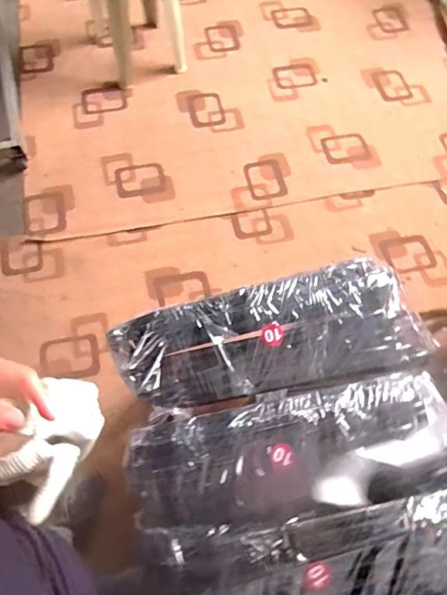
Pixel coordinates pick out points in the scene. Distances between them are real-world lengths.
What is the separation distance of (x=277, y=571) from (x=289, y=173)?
4.959 ft

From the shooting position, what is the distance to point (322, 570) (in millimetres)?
418

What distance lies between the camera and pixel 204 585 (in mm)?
410

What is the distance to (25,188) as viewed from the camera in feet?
5.532

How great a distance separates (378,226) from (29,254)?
1.251m

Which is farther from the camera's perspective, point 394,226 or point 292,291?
point 394,226

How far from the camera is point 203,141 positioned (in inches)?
71.10

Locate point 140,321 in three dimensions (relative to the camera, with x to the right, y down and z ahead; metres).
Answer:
(-0.095, 0.028, 0.513)

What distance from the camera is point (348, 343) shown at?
1.688ft

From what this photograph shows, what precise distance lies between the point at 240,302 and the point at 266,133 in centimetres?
146.1

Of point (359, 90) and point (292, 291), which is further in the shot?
point (359, 90)

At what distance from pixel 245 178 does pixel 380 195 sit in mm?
516

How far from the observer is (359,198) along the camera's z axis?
1.696 meters

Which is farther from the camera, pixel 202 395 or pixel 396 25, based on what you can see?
pixel 396 25

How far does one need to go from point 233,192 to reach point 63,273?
682 mm

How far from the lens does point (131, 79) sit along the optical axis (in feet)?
6.113

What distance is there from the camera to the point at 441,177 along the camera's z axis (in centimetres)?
177.6

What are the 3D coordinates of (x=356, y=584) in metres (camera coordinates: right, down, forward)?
(0.124, 0.268, 0.424)

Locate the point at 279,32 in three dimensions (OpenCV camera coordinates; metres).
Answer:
(0.254, -1.206, 2.027)

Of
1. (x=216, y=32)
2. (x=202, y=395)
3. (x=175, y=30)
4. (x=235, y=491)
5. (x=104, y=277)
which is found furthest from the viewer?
(x=216, y=32)

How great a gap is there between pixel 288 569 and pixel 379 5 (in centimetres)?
239.6

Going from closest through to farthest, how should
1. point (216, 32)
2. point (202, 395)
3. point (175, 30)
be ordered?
point (202, 395) → point (175, 30) → point (216, 32)

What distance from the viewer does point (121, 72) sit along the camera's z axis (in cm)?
193.4
